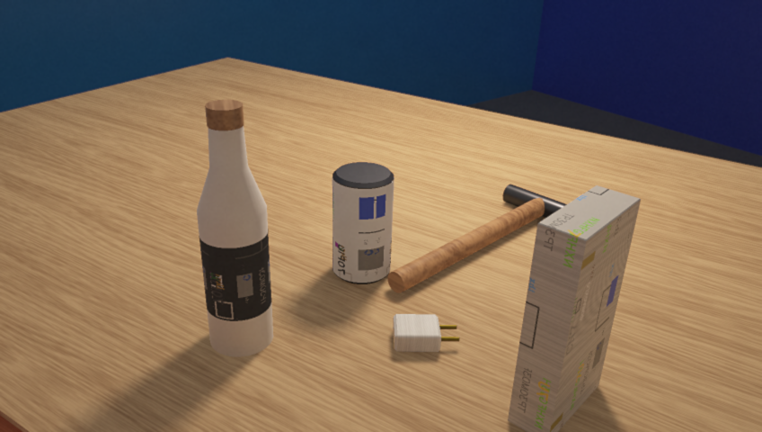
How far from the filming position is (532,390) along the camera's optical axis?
0.516m

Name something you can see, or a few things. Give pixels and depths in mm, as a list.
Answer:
- can (362, 221): 688 mm
- bottle (234, 239): 555 mm

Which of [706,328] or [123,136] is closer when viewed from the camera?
[706,328]

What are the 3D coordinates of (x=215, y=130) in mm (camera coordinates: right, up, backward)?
(-133, 68, -529)

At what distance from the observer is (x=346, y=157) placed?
3.501ft

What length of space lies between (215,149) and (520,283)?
14.88 inches

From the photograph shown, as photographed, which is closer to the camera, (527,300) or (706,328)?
(527,300)

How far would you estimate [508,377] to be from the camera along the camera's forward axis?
594mm

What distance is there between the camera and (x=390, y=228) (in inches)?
28.15

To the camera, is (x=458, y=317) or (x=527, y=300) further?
(x=458, y=317)

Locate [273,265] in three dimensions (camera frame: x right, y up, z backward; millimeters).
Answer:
(-124, -56, -758)

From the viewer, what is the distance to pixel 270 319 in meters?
0.618

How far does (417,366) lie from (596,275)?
0.651 ft

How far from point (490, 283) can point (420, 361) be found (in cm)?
16.2

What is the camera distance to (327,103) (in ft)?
4.366

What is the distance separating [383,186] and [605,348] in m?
0.264

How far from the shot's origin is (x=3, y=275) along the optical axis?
72.0cm

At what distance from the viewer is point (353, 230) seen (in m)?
0.694
